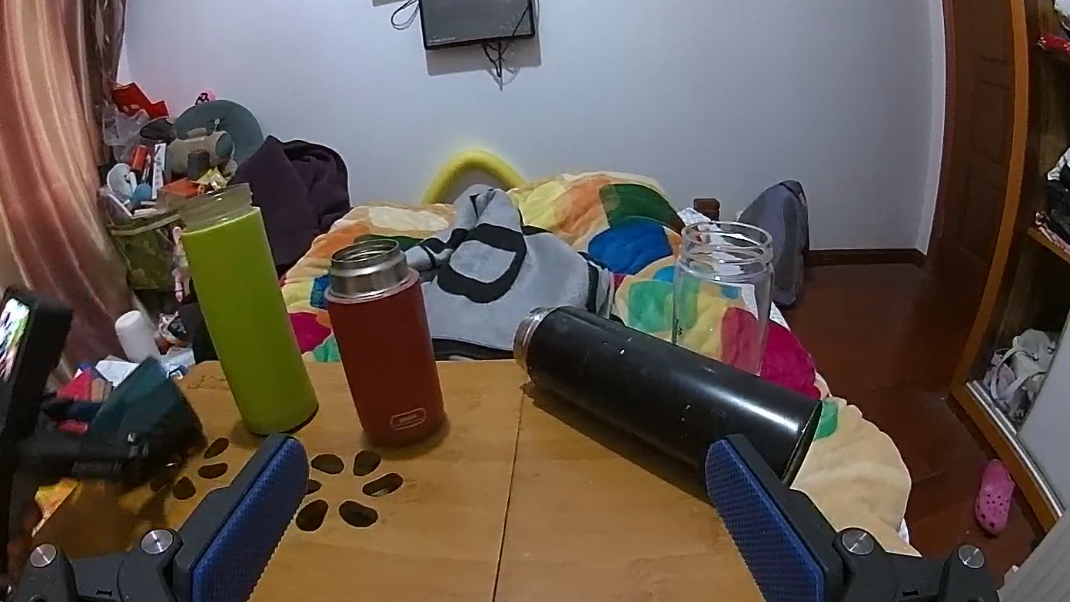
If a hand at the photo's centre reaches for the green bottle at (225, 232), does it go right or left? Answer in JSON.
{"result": "left"}

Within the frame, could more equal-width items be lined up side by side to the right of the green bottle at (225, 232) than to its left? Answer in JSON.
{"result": "yes"}

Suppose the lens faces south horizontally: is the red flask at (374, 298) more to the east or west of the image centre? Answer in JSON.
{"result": "east"}

